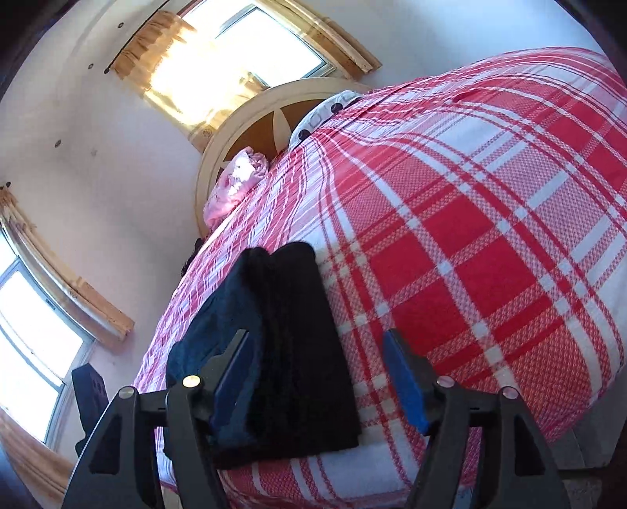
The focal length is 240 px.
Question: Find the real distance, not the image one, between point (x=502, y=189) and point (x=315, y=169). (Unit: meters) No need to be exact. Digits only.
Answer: 0.50

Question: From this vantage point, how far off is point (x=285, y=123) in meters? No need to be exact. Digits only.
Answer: 1.59

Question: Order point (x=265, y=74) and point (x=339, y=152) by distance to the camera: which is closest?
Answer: point (x=339, y=152)

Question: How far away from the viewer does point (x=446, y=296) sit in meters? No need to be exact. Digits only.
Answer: 0.10

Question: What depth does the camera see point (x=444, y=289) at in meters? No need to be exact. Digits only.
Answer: 0.11

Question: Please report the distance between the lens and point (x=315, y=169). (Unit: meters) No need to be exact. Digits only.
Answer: 0.54

